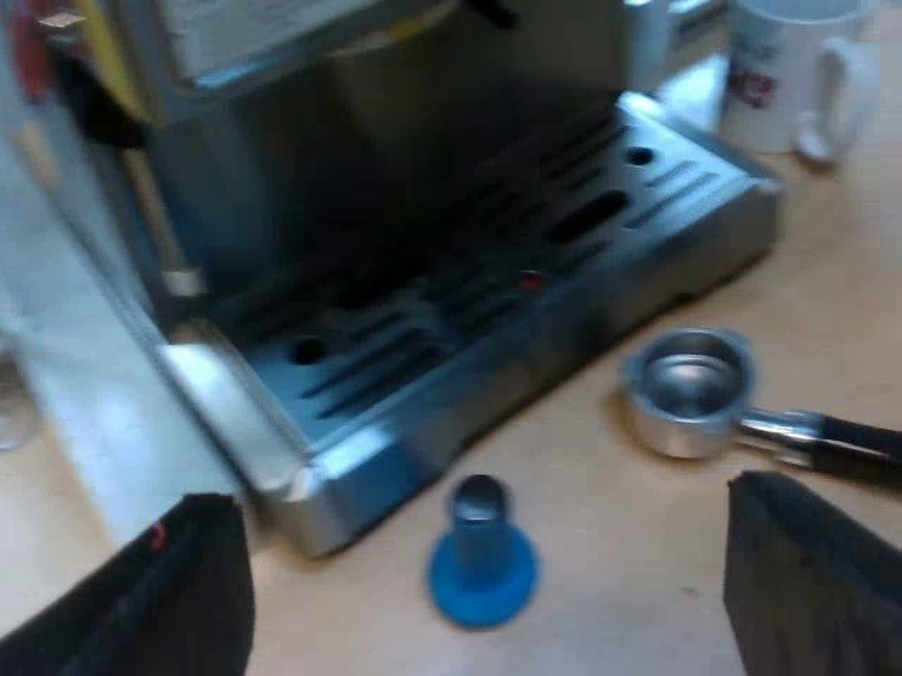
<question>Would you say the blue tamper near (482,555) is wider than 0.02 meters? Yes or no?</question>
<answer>yes</answer>
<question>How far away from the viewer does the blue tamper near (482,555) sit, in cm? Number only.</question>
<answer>34.7</answer>
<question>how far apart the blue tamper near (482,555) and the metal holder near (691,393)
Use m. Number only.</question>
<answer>0.147</answer>
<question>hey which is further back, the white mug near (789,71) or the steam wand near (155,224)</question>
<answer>white mug</answer>
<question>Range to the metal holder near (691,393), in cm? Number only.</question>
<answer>42.7</answer>
